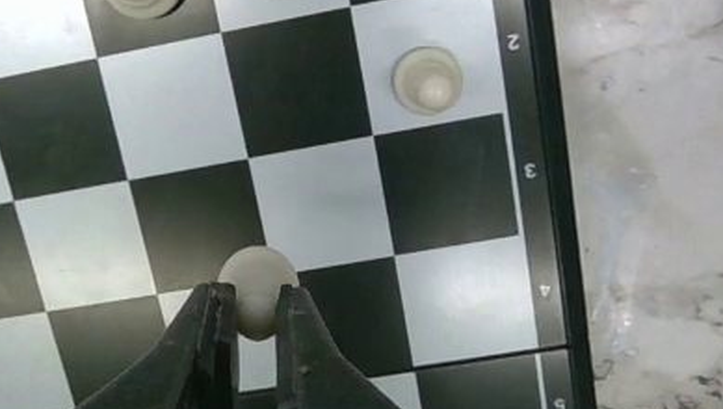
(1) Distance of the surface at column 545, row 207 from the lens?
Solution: 0.206 m
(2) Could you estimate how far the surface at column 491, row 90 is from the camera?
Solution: 0.198 m
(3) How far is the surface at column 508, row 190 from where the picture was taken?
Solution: 0.204 m
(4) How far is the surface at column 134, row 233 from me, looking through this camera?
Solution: 0.206 m
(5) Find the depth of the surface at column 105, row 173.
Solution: 0.202 m
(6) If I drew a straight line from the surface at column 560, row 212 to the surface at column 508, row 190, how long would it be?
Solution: 0.014 m
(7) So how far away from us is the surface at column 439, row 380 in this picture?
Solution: 0.218 m
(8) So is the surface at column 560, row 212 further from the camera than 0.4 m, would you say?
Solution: nope
